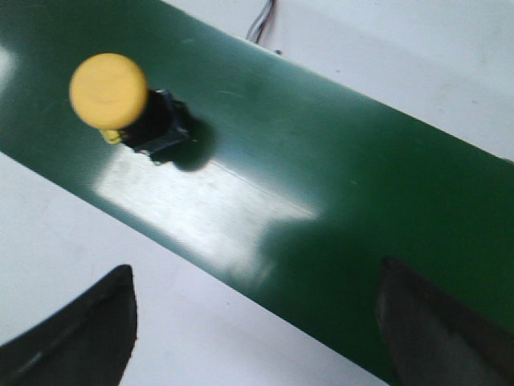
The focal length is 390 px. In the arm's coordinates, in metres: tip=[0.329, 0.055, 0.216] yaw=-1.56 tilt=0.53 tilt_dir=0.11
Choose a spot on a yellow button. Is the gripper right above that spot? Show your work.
Yellow button: pixel (108, 84)
Spot straight below the gripper: (275, 271)
Error right in the picture ≈ -0.059 m
Error up in the picture ≈ 0.076 m
Picture right, in the arm's axes = (cos(yaw), sin(yaw)) = (cos(-1.56), sin(-1.56)) = (0.011, -1.000)
Picture up, in the arm's axes = (-sin(yaw), cos(yaw)) = (1.000, 0.011)
Move = error right * picture right + error up * picture up = -0.059 * (0.011, -1.000) + 0.076 * (1.000, 0.011) = (0.075, 0.060) m
New position = tip + move = (0.329, 0.055) + (0.075, 0.060) = (0.404, 0.115) m
Length of the move = sqrt(0.075^2 + 0.060^2) = 0.096 m
Lined up (within 0.02 m)? 0.096 >= 0.02, so no
